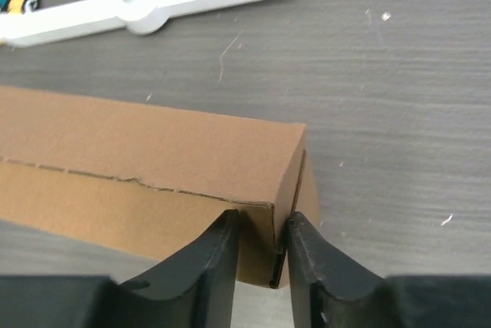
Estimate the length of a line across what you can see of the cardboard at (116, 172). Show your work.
Actual span ≈ 7.1 cm
Edges: (107, 245), (125, 102)
Apparent span = √((125 − 107)² + (245 − 102)²) = 144 px
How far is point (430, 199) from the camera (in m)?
0.31
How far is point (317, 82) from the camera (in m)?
0.36
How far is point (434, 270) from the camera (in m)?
0.30
